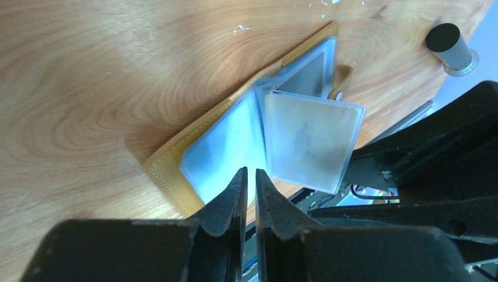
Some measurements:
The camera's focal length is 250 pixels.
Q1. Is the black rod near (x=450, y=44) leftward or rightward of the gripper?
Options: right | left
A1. right

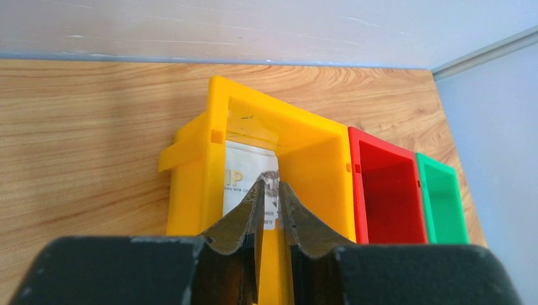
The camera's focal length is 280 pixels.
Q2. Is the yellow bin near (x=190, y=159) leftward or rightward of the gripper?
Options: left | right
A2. left

